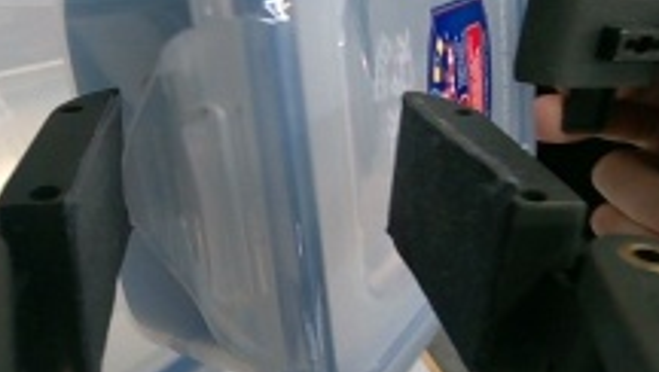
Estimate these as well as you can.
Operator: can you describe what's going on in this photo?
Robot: two black gripper jaws are in front of some clear, bluish plastic that looks like a storage container. there's a blue and red label near the top, and part of a hand shows at the right edge.
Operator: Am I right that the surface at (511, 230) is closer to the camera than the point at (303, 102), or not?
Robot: yep
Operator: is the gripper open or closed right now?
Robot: the gripper is open.
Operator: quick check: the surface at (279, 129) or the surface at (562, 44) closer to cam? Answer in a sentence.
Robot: I'd say the surface at (279, 129).
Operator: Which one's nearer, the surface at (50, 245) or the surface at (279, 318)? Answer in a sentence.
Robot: The surface at (50, 245) is nearer.
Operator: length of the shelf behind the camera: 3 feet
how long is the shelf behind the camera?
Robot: the shelf behind the camera is 3 feet long.
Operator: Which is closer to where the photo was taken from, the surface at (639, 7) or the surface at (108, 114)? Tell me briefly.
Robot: Looks like the surface at (108, 114).
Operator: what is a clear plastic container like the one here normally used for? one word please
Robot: storage
